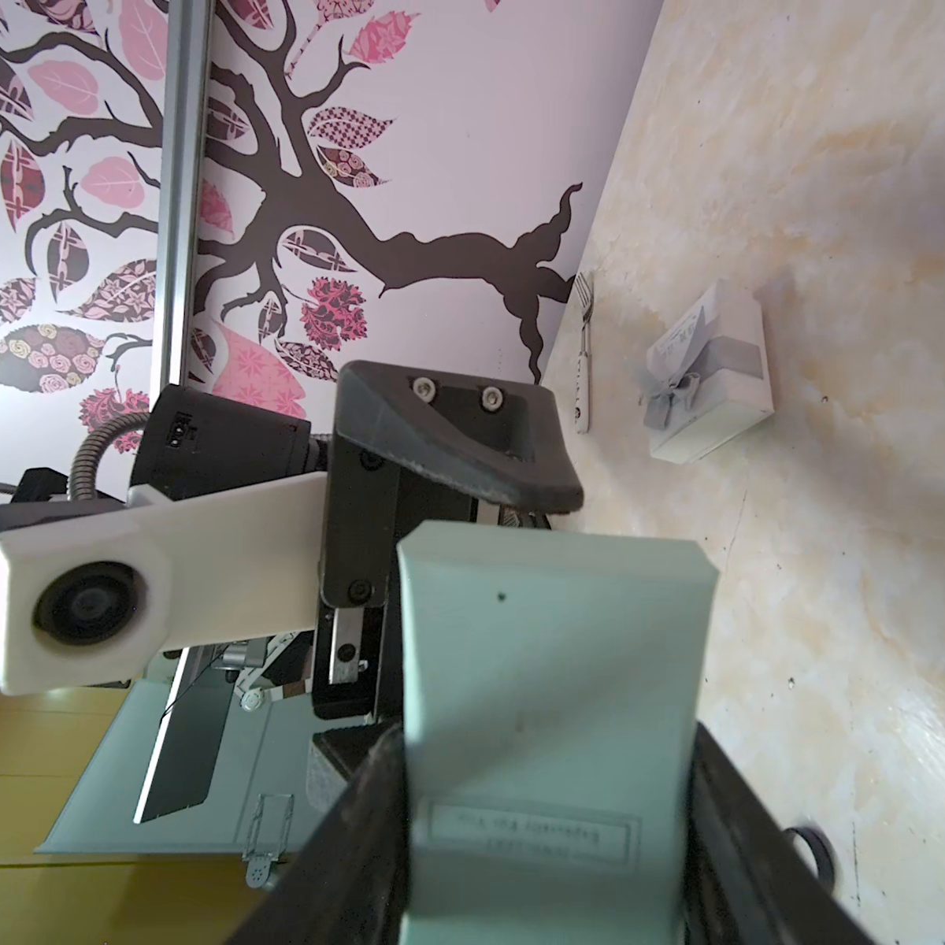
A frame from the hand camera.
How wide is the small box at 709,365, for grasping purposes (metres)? 0.066 metres.
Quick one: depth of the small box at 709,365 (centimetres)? 28.4 centimetres.
